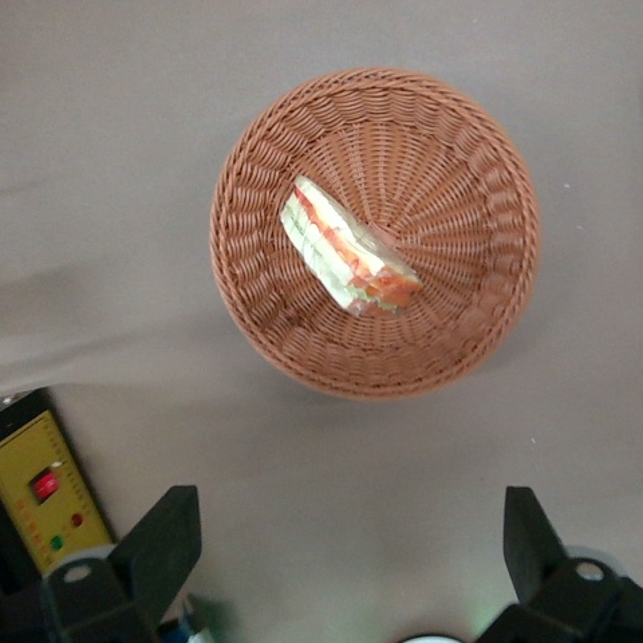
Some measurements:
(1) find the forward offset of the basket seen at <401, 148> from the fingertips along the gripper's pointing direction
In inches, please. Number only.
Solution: 13.7
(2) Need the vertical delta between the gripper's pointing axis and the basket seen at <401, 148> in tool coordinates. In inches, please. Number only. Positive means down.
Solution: -6.5
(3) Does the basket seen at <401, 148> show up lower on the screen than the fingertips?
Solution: no
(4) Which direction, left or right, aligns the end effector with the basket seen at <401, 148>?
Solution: right
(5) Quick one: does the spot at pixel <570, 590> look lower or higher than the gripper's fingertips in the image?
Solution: lower
